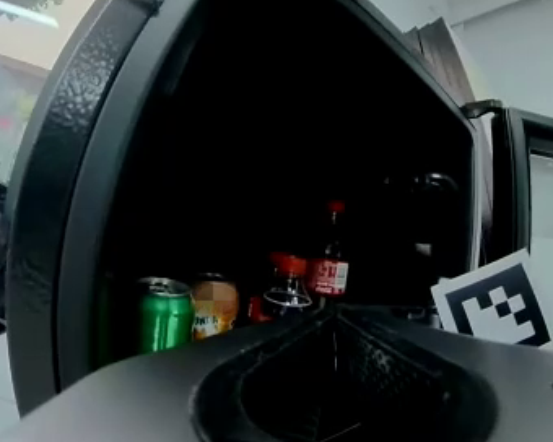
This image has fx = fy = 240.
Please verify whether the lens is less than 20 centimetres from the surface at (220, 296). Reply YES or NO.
NO
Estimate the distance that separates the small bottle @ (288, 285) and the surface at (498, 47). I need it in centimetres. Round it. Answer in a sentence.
The real-world distance between the small bottle @ (288, 285) and the surface at (498, 47) is approximately 207 centimetres.
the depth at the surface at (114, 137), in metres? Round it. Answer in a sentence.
In this image, the depth of the surface at (114, 137) is roughly 0.08 metres.
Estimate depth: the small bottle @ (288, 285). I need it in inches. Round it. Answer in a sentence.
The camera sees the small bottle @ (288, 285) at a depth of 12 inches.
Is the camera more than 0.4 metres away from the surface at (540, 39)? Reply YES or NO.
YES
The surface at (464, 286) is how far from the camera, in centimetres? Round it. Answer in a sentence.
The estimated depth of the surface at (464, 286) from the camera is 11 centimetres.
